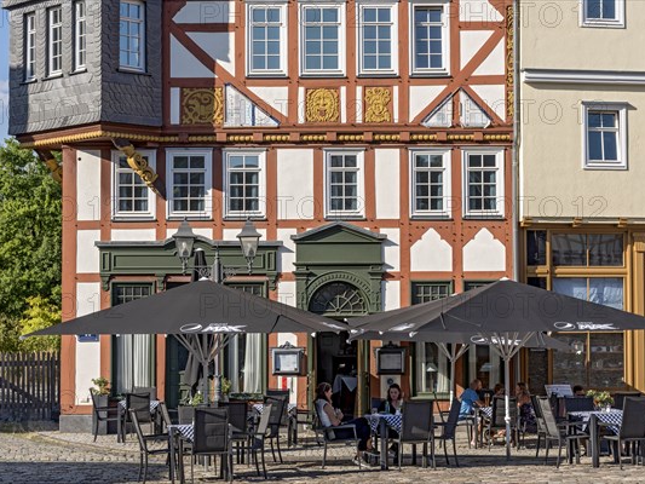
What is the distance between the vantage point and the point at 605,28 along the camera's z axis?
2850cm

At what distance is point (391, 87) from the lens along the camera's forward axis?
92.0 ft

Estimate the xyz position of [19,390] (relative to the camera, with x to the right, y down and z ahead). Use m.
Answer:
(-6.40, 3.13, 29.21)

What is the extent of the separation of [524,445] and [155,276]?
8.35 m

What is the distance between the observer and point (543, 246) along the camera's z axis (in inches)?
1108

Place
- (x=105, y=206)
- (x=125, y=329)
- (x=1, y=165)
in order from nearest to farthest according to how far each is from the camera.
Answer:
1. (x=125, y=329)
2. (x=105, y=206)
3. (x=1, y=165)

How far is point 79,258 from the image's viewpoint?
27798 mm

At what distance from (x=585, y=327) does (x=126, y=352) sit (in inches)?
450

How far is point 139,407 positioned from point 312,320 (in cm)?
526

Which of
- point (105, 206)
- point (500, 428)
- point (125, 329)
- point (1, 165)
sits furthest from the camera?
point (1, 165)

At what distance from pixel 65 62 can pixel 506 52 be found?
8.86 m

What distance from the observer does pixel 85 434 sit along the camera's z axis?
87.9 feet

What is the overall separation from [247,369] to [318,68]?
6263 millimetres

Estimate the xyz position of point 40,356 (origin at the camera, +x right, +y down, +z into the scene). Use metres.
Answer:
(-5.95, 2.41, 29.15)

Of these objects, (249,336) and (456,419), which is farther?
(249,336)

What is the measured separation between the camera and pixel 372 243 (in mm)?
27816

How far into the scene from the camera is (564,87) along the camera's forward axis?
28234 mm

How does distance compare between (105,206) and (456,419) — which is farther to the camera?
(105,206)

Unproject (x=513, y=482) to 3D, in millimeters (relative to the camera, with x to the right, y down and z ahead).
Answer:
(2465, 3097, 17836)

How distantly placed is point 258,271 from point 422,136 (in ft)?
14.1

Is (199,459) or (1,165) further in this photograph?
(1,165)

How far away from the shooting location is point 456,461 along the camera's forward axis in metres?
20.3

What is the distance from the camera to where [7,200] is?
54681 mm
